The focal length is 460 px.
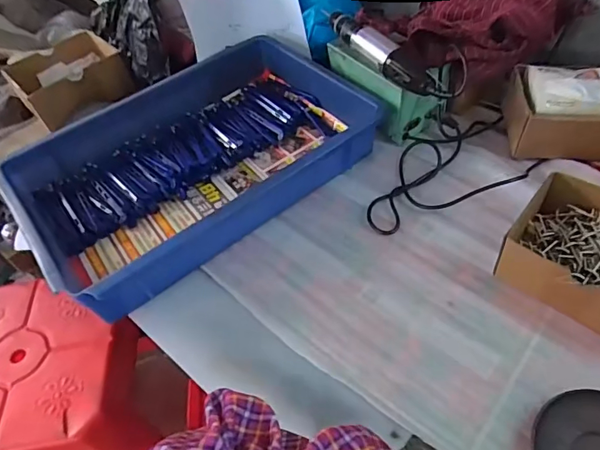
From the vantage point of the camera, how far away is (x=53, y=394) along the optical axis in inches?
25.47

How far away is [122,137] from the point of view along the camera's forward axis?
0.669 m

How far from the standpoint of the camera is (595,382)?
41.1 cm

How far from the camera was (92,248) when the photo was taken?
1.922ft

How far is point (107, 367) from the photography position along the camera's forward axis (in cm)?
66.2

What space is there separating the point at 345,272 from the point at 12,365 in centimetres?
50.9

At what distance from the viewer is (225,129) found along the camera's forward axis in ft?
2.227

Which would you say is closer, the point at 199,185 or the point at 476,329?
the point at 476,329

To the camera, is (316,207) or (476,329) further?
(316,207)

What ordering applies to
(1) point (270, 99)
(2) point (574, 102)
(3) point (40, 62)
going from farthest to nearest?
(3) point (40, 62)
(1) point (270, 99)
(2) point (574, 102)

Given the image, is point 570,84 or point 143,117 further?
point 143,117

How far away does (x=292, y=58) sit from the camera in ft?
2.299

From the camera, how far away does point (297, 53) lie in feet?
2.351

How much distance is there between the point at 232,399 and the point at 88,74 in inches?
24.35

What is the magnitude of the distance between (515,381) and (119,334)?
0.541 m

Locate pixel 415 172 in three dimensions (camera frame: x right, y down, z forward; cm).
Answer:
(15.1, -6.9, 59.4)

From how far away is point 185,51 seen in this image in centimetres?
72.7

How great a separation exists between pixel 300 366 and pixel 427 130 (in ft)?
1.257

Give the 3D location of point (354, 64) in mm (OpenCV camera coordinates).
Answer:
(74, -218, 624)

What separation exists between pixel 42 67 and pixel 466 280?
75.0 cm

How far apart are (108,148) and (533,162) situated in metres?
0.577

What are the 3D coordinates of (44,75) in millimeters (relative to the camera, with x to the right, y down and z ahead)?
(-426, -250, 800)

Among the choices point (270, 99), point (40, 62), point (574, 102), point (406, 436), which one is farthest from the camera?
point (40, 62)
